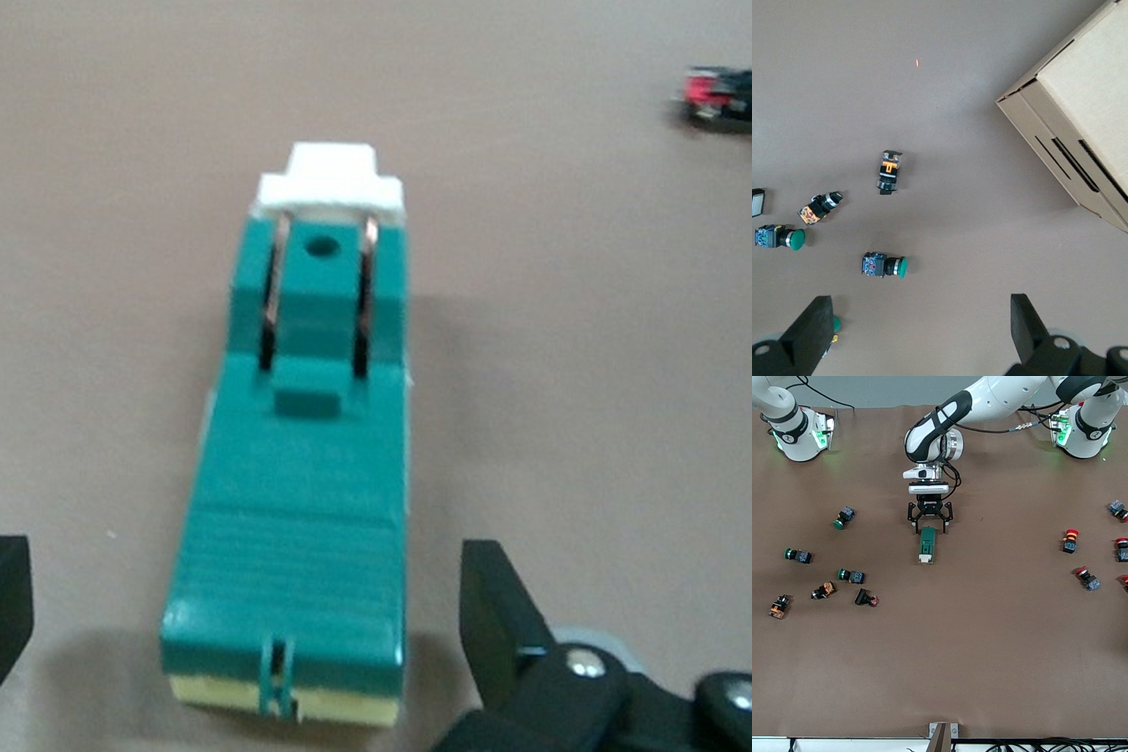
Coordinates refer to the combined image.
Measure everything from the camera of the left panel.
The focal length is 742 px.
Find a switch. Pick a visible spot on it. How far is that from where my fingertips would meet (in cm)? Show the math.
Where the fingertips would meet: pixel (245, 582), depth ≈ 16.4 cm
Switch: pixel (296, 504), depth ≈ 14.6 cm
Forward = object depth - fingertip depth = 14.6 - 16.4 = -1.8 cm
Right of the fingertips ≈ 1.1 cm
Down from the fingertips ≈ -2.2 cm
Distance = sqrt(forward^2 + right^2 + down^2) = sqrt((-1.8)^2 + 1.1^2 + (-2.2)^2) = 3.0 cm
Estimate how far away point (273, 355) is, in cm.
17.8
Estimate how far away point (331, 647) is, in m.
0.127
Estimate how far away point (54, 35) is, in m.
0.394
